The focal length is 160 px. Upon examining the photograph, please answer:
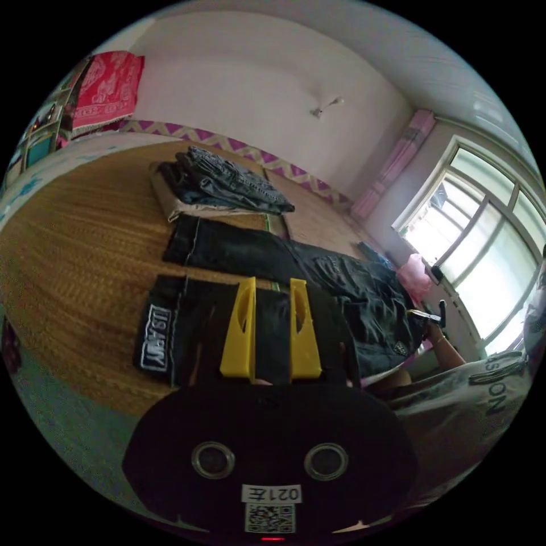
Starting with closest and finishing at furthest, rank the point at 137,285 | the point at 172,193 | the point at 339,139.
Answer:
1. the point at 137,285
2. the point at 172,193
3. the point at 339,139

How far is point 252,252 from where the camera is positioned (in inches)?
16.59

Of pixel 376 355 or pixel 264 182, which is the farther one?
pixel 264 182

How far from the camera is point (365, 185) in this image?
214.3 cm

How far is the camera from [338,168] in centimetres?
196.5

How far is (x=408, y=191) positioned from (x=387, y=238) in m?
0.752

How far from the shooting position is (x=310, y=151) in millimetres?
1774

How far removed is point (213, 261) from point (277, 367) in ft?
0.805

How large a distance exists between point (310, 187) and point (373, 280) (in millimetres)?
1954

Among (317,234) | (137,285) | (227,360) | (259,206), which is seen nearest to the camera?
(227,360)

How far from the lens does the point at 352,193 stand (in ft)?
7.425

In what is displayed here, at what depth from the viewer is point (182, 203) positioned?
36.3cm

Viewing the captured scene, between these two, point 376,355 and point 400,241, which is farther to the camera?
point 400,241

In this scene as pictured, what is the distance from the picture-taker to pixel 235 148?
1.632 metres

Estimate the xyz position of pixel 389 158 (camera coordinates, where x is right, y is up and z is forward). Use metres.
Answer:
(1.641, 1.710, 1.573)

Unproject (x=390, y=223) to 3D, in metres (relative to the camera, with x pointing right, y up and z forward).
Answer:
(1.589, 0.761, 1.821)

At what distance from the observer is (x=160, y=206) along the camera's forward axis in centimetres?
37.0

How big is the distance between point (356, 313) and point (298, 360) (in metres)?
0.464

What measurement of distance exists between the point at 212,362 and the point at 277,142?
239.8 centimetres

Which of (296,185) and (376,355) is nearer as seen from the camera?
(376,355)

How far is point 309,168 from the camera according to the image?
1952mm

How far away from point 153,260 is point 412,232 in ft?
8.298

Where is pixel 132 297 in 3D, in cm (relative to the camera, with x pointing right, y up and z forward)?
(-23.5, -3.2, 20.0)
